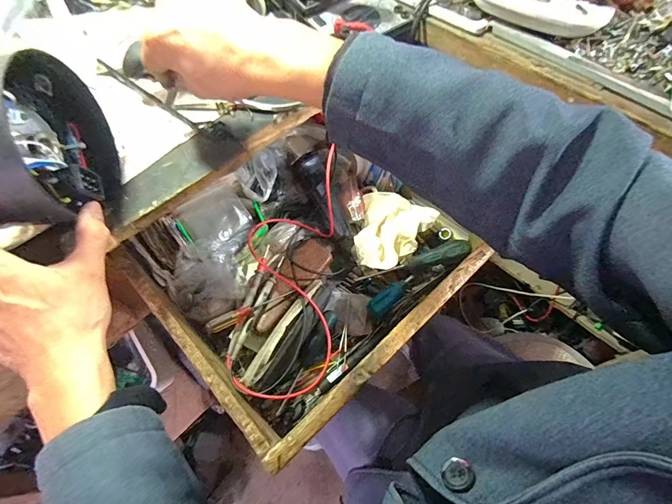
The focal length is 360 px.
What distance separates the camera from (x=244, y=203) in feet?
1.68

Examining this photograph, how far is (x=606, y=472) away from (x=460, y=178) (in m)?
0.19

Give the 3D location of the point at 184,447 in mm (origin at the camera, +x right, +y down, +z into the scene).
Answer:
(-399, 515, 953)

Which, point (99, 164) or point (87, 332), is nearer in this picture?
point (87, 332)

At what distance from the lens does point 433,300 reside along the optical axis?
1.367 ft

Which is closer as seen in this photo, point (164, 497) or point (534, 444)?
point (534, 444)

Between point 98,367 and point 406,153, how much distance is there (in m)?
0.29

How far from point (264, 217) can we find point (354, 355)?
0.24 meters

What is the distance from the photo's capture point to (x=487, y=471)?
0.769 feet

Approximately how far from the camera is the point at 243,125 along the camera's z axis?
404 millimetres

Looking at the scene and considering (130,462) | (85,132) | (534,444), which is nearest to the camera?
(534,444)

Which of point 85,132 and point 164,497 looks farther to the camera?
point 85,132

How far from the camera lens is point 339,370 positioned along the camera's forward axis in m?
0.47

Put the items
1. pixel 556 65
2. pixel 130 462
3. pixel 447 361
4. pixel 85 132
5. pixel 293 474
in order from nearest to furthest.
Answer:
pixel 130 462 → pixel 85 132 → pixel 556 65 → pixel 447 361 → pixel 293 474

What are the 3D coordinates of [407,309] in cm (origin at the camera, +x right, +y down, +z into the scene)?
(9.8, 8.0, 50.1)

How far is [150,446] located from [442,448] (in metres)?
0.22

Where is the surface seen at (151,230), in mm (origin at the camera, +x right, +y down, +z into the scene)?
(-244, -28, 478)

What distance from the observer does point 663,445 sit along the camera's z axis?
0.565 ft

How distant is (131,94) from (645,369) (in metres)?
0.53

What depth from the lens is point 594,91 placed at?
396 mm

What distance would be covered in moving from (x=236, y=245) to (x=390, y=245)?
0.718 feet

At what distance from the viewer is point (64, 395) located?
267mm

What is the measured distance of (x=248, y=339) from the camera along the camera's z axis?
0.47 m
